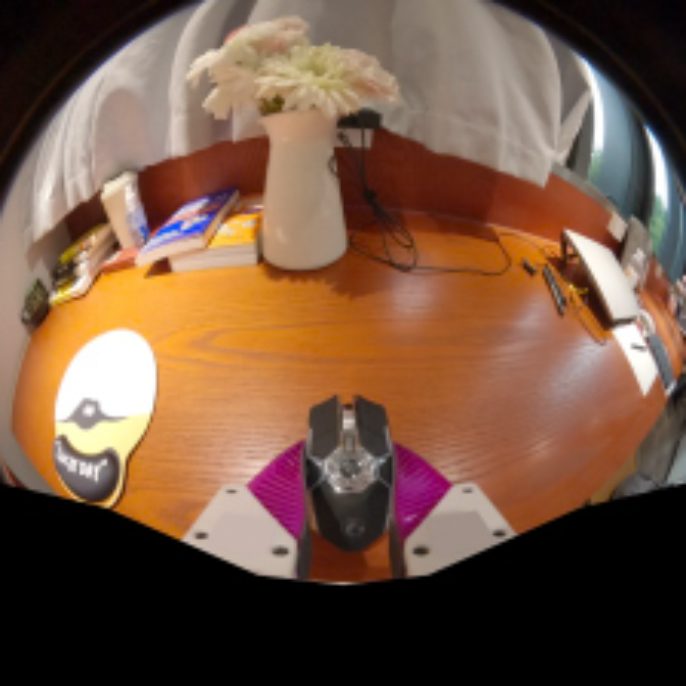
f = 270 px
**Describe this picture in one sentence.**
A gripper holds a computer mouse over a wooden desk with a mouse pad, a vase of flowers, some books and a few cables on it.

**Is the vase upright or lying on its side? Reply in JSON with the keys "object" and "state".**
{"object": "vase", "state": "upright"}

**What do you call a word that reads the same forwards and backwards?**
A palindrome

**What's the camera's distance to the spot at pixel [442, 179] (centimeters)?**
About 46.6 cm.

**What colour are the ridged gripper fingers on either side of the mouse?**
Purple or magenta

